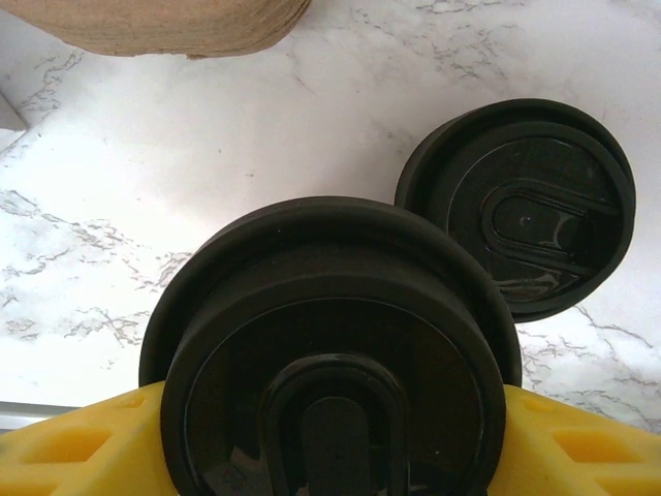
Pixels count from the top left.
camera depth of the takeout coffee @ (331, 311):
3in.
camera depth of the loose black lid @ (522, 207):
6in.
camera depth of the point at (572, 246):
6in.
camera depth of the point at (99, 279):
8in.
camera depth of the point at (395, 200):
8in.
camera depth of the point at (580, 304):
8in.
